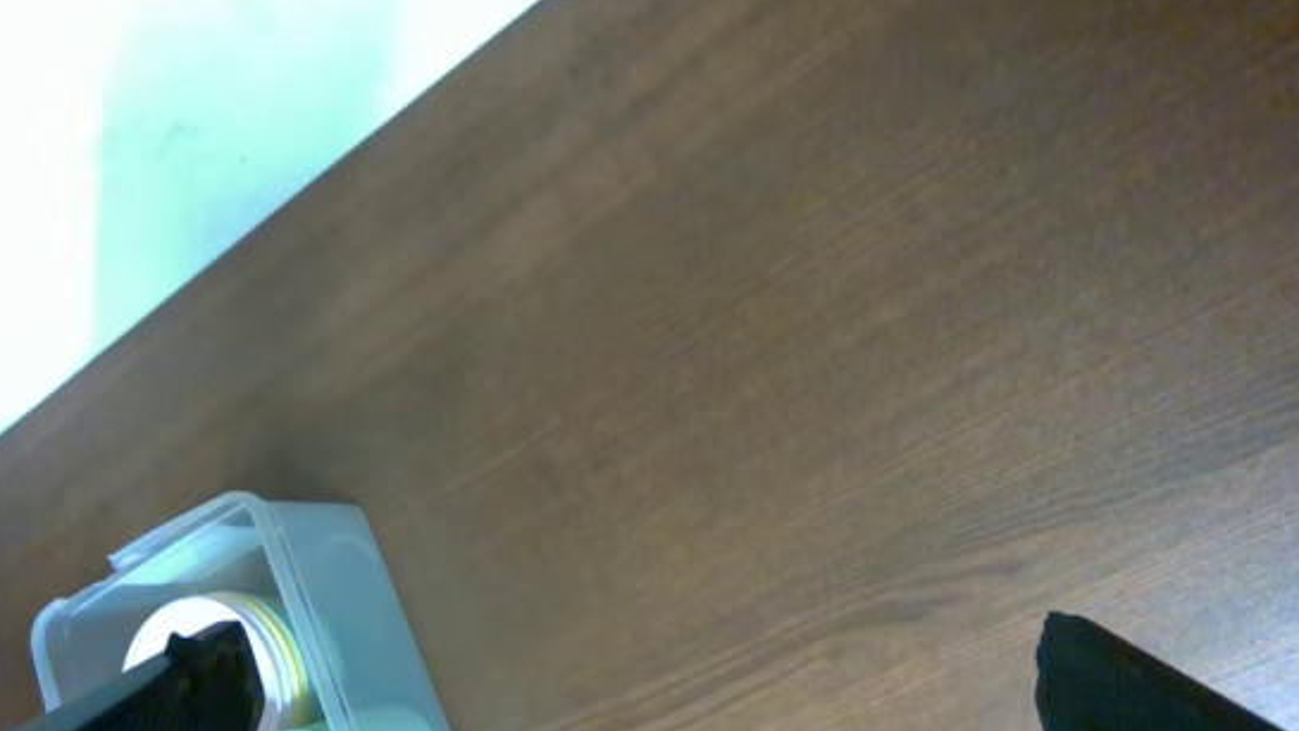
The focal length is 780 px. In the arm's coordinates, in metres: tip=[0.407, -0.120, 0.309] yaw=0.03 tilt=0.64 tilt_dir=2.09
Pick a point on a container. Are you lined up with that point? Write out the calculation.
Container: pixel (289, 551)
Going straight down, the gripper lands at: (839, 525)
Gap right in the image ≈ -0.270 m
Gap up in the image ≈ -0.016 m
Image right, in the arm's axes = (cos(yaw), sin(yaw)) = (cos(0.03), sin(0.03)) = (1.000, 0.030)
Image up, in the arm's axes = (-sin(yaw), cos(yaw)) = (-0.030, 1.000)
Move = gap right × image right + gap up × image up = -0.270 × (1.000, 0.030) + (-0.016) × (-0.030, 1.000) = (-0.270, -0.024) m
Target = tip + move = (0.407, -0.120) + (-0.270, -0.024) = (0.137, -0.144) m
Distance to move = √((-0.270)² + (-0.024)²) = 0.271 m
Lined up (within 0.02 m)? 0.271 ≥ 0.02, so no
